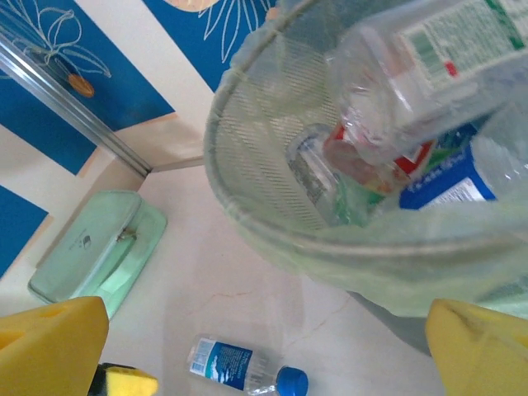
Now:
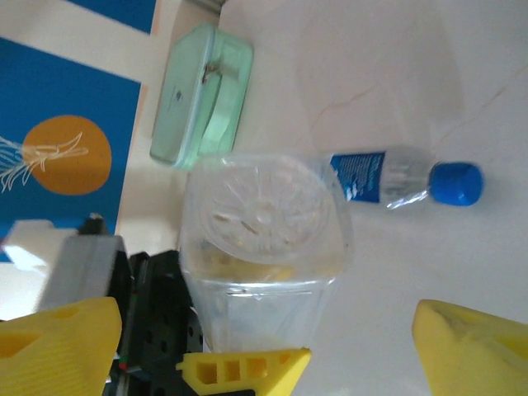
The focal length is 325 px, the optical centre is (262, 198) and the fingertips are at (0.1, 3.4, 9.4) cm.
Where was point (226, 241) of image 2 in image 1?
out of view
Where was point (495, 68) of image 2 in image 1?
[322, 306]
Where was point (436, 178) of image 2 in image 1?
[281, 378]
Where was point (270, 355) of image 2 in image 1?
out of view
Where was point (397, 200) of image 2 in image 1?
[255, 390]
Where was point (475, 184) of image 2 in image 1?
[303, 387]
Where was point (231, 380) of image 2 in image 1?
out of view
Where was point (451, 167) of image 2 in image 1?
[291, 372]
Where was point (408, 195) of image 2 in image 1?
[263, 386]
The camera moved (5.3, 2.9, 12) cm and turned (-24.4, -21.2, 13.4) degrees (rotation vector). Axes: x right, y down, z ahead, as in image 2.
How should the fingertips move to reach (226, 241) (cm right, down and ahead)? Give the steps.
In image 1: out of view, so can't triangulate
Depth by eye ≈ 10.9 cm
Right of the camera = (x - centre x) * depth / focal length = (226 - 262) * 10.9 / 325 = -1.2 cm
Down from the camera = (y - centre y) * depth / focal length = (241 - 198) * 10.9 / 325 = 1.4 cm
Offset = (right, down, depth) - fingertips = (-1.2, 1.4, 10.9) - (0.1, 3.4, 9.4) = (-1.3, -2.0, 1.5) cm
Between the fingers? no
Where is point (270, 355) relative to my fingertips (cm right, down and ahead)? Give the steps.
In image 1: out of view, so can't triangulate
Depth by eye ≈ 16.0 cm
Right of the camera = (x - centre x) * depth / focal length = (270 - 262) * 16.0 / 325 = 0.4 cm
Down from the camera = (y - centre y) * depth / focal length = (355 - 198) * 16.0 / 325 = 7.7 cm
Offset = (right, down, depth) - fingertips = (0.4, 7.7, 16.0) - (0.1, 3.4, 9.4) = (0.3, 4.3, 6.6) cm
Between the fingers? no
